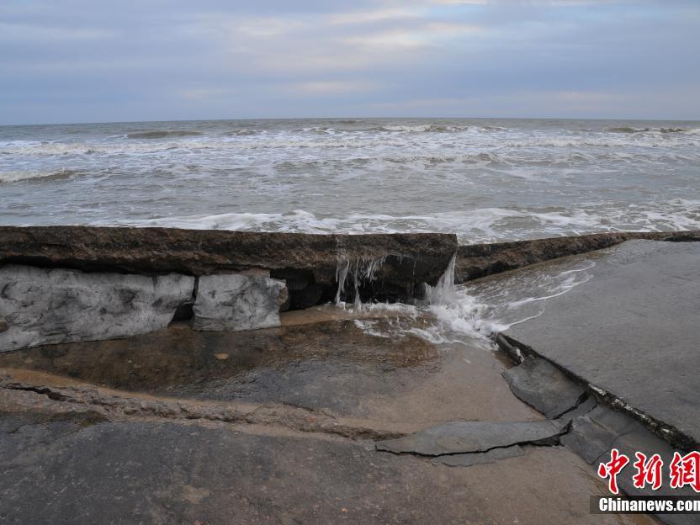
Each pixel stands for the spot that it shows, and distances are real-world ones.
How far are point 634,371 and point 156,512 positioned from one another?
223 cm

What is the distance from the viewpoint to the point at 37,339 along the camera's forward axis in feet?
10.2

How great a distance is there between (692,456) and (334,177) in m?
8.91

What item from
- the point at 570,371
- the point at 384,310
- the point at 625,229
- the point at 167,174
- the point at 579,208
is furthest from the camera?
the point at 167,174

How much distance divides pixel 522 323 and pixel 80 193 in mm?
8192

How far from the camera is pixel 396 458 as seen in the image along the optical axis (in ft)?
7.11

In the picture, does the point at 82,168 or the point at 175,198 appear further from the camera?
the point at 82,168

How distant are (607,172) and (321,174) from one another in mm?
6220

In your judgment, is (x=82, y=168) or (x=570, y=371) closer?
(x=570, y=371)

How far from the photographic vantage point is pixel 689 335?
287cm

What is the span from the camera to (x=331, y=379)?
112 inches

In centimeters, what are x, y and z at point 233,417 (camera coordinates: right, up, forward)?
(-55, -73, 244)

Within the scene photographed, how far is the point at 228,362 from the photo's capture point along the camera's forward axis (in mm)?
3025

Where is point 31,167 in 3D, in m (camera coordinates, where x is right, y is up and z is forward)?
(-7.90, 2.35, 12.90)

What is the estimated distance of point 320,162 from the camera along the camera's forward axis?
12.7 m

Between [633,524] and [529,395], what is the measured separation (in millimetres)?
885

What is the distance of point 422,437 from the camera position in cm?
231

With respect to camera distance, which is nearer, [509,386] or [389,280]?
[509,386]

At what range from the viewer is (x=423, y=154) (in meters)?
14.6

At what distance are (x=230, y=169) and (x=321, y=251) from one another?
8835 mm

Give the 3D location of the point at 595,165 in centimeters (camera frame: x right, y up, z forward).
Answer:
(599, 237, 1275)

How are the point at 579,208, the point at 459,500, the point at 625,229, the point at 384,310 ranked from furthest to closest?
the point at 579,208 > the point at 625,229 > the point at 384,310 > the point at 459,500

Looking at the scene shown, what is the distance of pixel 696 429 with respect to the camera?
2.06m
